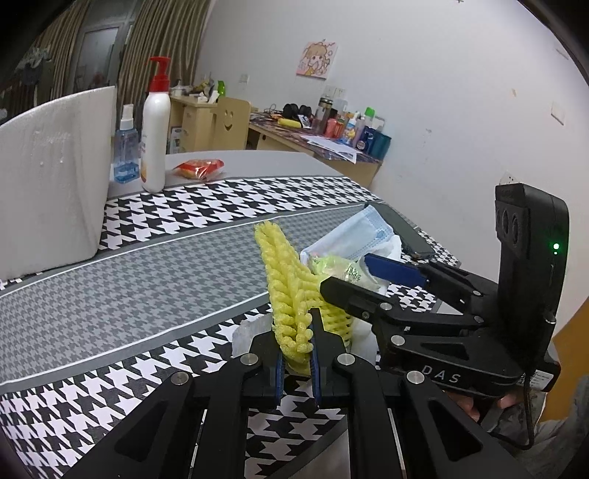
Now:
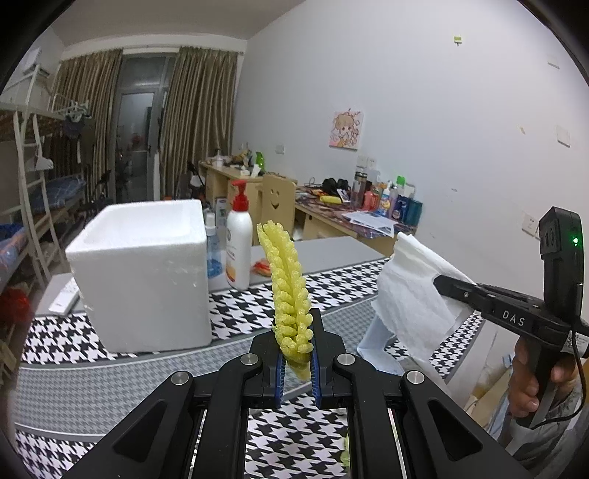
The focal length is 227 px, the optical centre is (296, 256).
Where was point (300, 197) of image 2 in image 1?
[256, 118]
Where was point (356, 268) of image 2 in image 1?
[306, 179]
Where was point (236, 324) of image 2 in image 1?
[133, 231]
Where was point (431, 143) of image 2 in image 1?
[409, 81]
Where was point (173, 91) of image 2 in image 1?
[139, 24]
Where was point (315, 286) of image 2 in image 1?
[249, 190]
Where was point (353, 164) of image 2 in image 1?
[320, 93]
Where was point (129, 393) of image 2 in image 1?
[8, 329]
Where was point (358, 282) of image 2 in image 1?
[306, 193]
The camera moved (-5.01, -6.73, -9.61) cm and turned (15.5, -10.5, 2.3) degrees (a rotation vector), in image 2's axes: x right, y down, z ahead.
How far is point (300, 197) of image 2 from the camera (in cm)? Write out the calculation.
Match in image 1: (256, 118)
Lens distortion: too large to triangulate
Depth ~ 124.4 cm
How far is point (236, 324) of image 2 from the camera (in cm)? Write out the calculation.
Match in image 1: (133, 231)
Lens distortion: too large to triangulate
Depth ~ 33.4 cm
